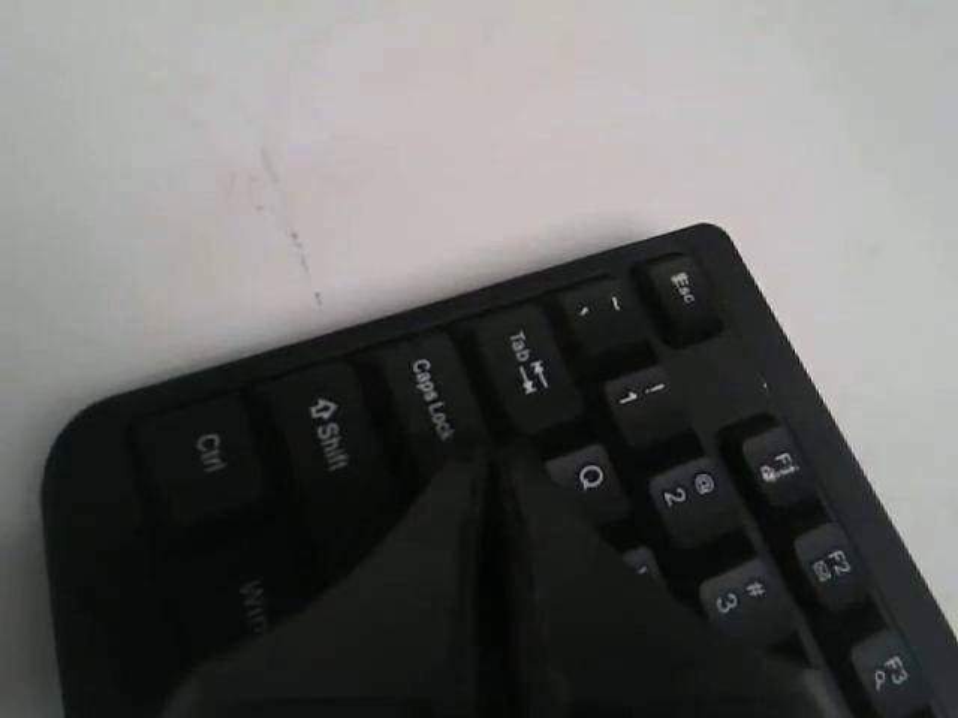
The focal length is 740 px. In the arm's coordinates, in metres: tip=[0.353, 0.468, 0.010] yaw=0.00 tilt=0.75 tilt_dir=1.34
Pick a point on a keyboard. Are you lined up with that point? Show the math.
Keyboard: at (324, 436)
Spot straight below the gripper: (458, 547)
Gap right in the picture: about -0.027 m
Gap up in the picture: about 0.016 m
Picture right, in the arm's axes = (cos(yaw), sin(yaw)) = (cos(0.00), sin(0.00)) = (1.000, 0.000)
Picture up, in the arm's axes = (-sin(yaw), cos(yaw)) = (0.000, 1.000)
Move = gap right * picture right + gap up * picture up = -0.027 * (1.000, 0.000) + 0.016 * (0.000, 1.000) = (-0.027, 0.016) m
Target = tip + move = (0.353, 0.468) + (-0.027, 0.016) = (0.326, 0.484) m
Length of the move = sqrt((-0.027)^2 + 0.016^2) = 0.031 m
Lined up (within 0.02 m)? 0.031 >= 0.02, so no
